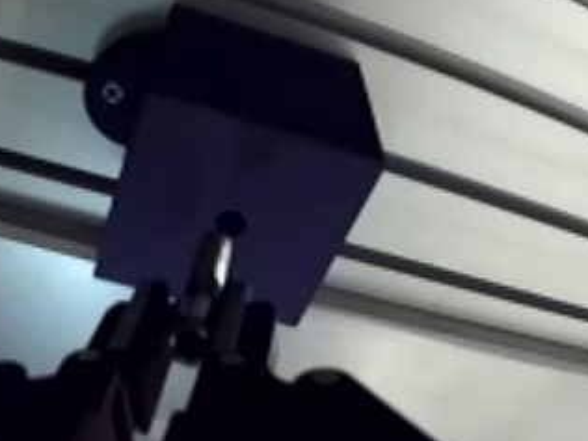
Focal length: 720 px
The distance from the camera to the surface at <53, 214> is 0.305 m.
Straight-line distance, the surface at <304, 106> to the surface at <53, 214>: 0.142 m.
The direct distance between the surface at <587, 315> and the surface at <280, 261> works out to 0.215 m.
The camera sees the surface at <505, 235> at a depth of 0.323 m.
